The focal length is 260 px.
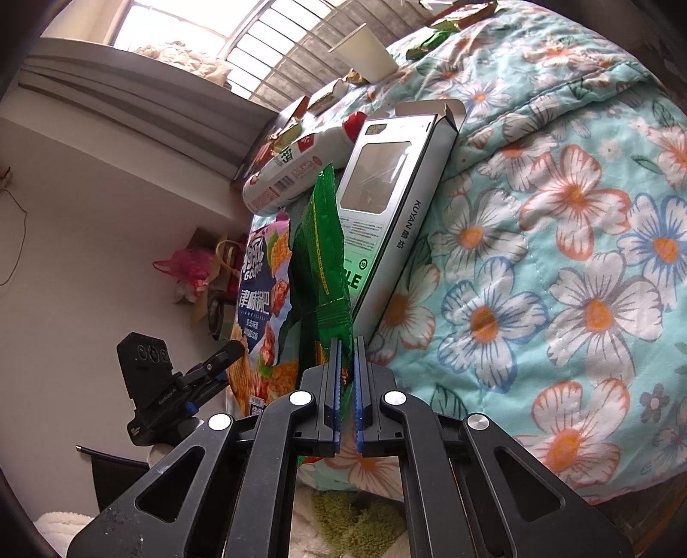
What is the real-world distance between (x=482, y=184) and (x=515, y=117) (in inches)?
2.51

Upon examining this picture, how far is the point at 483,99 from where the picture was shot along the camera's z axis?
0.523 feet

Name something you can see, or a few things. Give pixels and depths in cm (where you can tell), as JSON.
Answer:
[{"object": "quilt", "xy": [558, 258], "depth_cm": 10.9}, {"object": "paper cup", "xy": [365, 52]}, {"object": "green snack bag", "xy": [322, 258], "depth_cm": 14.2}, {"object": "grey windowed box", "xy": [399, 202], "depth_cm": 16.9}, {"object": "green rug", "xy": [357, 515]}]

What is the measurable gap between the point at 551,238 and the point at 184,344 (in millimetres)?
1753

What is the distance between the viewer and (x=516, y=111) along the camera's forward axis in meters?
0.136

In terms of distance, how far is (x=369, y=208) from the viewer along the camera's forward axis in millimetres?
188

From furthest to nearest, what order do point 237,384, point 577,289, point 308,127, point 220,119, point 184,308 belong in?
point 184,308, point 220,119, point 308,127, point 237,384, point 577,289

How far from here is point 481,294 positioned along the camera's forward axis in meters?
0.140

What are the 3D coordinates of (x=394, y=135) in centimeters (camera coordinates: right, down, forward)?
(3.6, -12.0, 19.0)

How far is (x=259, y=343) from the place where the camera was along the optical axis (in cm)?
20.4

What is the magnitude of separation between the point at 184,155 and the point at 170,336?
1071 mm

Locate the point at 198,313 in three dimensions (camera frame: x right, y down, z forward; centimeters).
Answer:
(-84.0, 16.9, 127.7)

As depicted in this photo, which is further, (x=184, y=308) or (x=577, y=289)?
(x=184, y=308)

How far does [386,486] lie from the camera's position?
129 millimetres

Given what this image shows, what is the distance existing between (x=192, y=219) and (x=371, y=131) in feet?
4.361

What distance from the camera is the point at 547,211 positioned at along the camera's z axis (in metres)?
0.119

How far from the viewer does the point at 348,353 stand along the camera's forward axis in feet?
0.405

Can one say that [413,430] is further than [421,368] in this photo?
No
